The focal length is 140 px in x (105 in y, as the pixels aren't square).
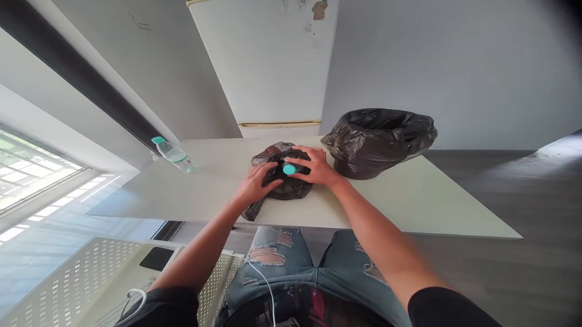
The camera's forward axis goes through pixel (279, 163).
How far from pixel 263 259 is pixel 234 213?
0.263 meters

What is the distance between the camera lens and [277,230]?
0.533 meters

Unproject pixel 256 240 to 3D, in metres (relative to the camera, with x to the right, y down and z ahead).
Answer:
(-0.086, 0.378, 0.522)

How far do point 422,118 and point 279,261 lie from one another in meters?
0.643

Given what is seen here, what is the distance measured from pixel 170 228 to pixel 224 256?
2.377 feet

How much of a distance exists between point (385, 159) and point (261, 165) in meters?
0.296

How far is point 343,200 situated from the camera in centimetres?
35.5

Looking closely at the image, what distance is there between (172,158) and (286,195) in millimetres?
491

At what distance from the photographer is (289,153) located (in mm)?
466

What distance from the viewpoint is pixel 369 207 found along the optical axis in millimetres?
335

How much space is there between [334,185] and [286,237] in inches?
13.24

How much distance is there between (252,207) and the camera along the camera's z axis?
412 millimetres

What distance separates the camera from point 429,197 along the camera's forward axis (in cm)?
41.8

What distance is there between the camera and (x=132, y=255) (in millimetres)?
558

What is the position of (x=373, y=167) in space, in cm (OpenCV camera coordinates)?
(22.9, 1.2, 34.4)

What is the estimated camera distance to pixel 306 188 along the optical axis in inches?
16.72

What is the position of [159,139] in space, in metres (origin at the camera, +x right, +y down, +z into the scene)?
(-0.405, -0.109, 0.475)

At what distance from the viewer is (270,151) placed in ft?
1.914
